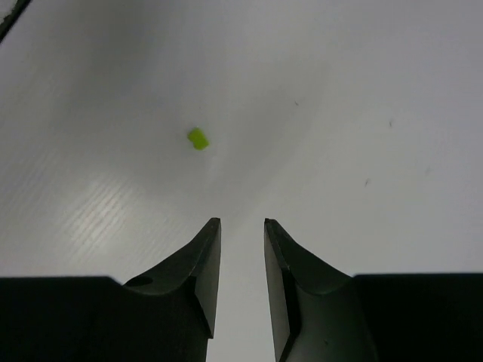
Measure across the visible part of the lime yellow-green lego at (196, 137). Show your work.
True size ≈ 1.7 cm
Edges: (192, 130), (204, 148)
Size in pixels = √((204 - 192)² + (148 - 130)²) = 22 px
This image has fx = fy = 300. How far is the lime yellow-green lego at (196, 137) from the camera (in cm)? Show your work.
Depth = focal length × true size / size in pixels = 300 × 1.7 / 22 = 23.2 cm
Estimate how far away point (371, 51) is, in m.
0.281
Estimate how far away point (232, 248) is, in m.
0.286
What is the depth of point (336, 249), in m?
0.333
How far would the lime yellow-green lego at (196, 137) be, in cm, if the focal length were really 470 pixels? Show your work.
Depth = focal length × true size / size in pixels = 470 × 1.7 / 22 = 36.3 cm
